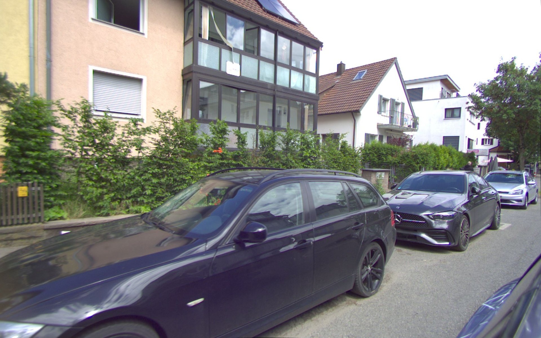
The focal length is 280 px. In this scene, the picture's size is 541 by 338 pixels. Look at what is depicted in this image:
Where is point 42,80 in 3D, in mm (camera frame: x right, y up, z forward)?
(-6204, 2271, 7748)

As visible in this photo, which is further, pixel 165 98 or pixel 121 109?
pixel 165 98

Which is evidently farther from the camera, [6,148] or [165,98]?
[165,98]

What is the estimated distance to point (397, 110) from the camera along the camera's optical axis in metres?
19.3

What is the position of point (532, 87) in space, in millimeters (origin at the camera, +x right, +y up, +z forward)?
(13178, 3727, 13887)

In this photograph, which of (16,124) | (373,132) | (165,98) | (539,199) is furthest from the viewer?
(373,132)

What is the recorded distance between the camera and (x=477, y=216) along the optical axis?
220 inches

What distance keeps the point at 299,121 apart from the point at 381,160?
5.01 m

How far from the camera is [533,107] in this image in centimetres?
1385

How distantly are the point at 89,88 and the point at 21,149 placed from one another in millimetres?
4684

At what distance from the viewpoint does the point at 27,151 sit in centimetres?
455

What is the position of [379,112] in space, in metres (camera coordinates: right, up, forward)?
(8.08, 3.67, 20.08)

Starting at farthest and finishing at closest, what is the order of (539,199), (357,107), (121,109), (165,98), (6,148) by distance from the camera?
(357,107), (539,199), (165,98), (121,109), (6,148)

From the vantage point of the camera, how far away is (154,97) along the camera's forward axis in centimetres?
970

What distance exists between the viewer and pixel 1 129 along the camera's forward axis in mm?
4509

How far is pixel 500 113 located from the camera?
586 inches

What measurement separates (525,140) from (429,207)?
16.5 m

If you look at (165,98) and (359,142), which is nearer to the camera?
(165,98)

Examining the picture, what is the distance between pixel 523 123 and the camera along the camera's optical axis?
15.6 meters

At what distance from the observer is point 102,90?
347 inches

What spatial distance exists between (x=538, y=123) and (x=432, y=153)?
6.71 metres

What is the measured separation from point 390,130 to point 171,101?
1651cm

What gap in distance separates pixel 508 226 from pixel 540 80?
11940mm
